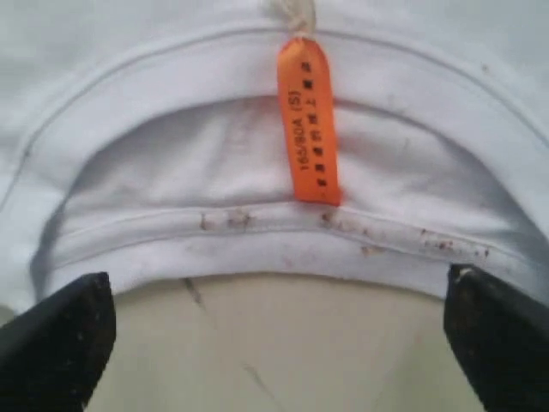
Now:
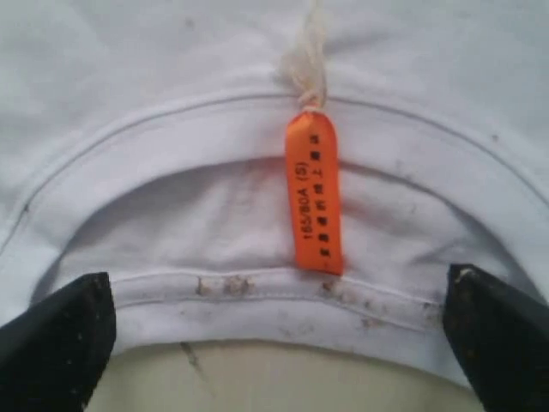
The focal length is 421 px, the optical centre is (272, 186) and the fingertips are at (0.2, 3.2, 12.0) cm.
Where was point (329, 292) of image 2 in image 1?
[329, 223]
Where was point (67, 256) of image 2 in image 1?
[70, 199]
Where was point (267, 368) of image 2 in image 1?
[270, 299]
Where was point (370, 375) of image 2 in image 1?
[370, 299]
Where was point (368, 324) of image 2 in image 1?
[367, 251]
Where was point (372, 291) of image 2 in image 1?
[370, 219]
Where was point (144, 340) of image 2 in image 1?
[152, 276]
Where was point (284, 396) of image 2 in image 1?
[287, 324]
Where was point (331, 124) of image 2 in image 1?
[322, 52]
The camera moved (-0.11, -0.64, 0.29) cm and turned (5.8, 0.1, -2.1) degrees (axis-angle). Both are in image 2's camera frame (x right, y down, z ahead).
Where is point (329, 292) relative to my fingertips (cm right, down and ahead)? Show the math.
Match in image 1: (329, 223)
Lens distortion: small
Corrected for the turn = (329, 223) rotated by (-5.8, -0.1, 2.1) degrees = (327, 269)
Shift in y = 269 - 292 = -23 px
Pixels from centre = 269 - 186 = 83 px
Depth = (focal length * move down - pixels from centre * move ahead) / shift = (421 * (-0.64) - 83 * 0.29) / (-23) = (-269.44 - 24.07) / (-23) = -293.51 / (-23) = 12.8 cm
Right of the camera = (x - centre x) * depth / focal length = (329 - 272) * 12.8 / 421 = 1.7 cm
Down from the camera = (y - centre y) * depth / focal length = (292 - 186) * 12.8 / 421 = 3.2 cm
Offset = (right, down, depth) - fingertips = (1.7, 3.2, 12.8) - (0.2, 3.2, 12.0) = (1.5, 0.0, 0.8) cm
If I closed now, would that point be between the fingertips? maybe
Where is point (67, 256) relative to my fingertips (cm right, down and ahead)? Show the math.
Match in image 1: (70, 199)
Lens distortion: small
Corrected for the turn = (70, 199) rotated by (-5.8, -0.1, 2.1) degrees = (66, 234)
Shift in y = 234 - 256 = -22 px
Pixels from centre = 234 - 186 = 48 px
Depth = (focal length * move down - pixels from centre * move ahead) / shift = (421 * (-0.64) - 48 * 0.29) / (-22) = (-269.44 - 13.92) / (-22) = -283.36 / (-22) = 12.9 cm
Right of the camera = (x - centre x) * depth / focal length = (67 - 272) * 12.9 / 421 = -6.3 cm
Down from the camera = (y - centre y) * depth / focal length = (256 - 186) * 12.9 / 421 = 2.1 cm
Offset = (right, down, depth) - fingertips = (-6.3, 2.1, 12.9) - (0.2, 3.2, 12.0) = (-6.5, -1.1, 0.9) cm
If I closed now, would that point be between the fingertips? no
